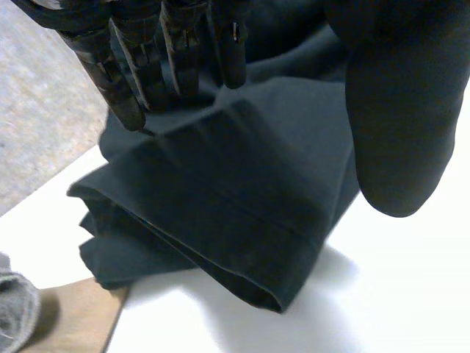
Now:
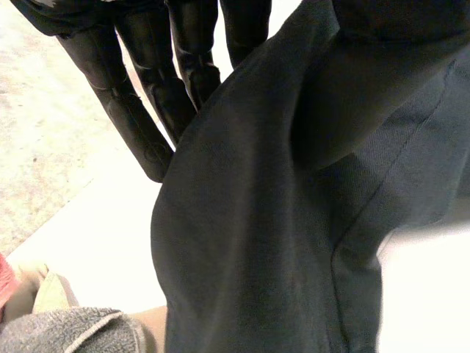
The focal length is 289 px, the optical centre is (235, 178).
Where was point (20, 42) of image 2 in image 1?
out of view
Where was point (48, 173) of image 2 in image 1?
[15, 160]
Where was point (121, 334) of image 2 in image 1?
[14, 298]
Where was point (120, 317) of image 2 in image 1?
[18, 280]
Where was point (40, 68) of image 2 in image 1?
[11, 54]
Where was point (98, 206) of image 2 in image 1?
[60, 193]
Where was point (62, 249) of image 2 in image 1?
[16, 234]
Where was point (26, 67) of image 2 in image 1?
out of view
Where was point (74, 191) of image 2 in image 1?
[43, 180]
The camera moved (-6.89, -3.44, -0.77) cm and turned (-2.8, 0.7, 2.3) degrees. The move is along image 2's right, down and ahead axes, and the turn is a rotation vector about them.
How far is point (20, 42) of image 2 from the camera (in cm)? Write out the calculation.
Same point in image 1: out of view, so can't triangulate
Estimated depth ≈ 46.9 cm
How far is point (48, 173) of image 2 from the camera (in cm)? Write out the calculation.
Same point in image 1: (15, 160)
Lens distortion: small
Corrected for the turn = (15, 160) rotated by (2.8, -0.7, -2.3) degrees = (8, 155)
Parallax in x = 8 − 48 = -40 px
Pixels from centre = 8 − 235 = -227 px
Depth = (focal length × move right − pixels from centre × move ahead) ÷ parallax = (289 × (-6.89) − (-227) × (-0.77)) ÷ (-40) = (-1991.21 − 174.79) ÷ (-40) = -2166 ÷ (-40) = 54.1 cm
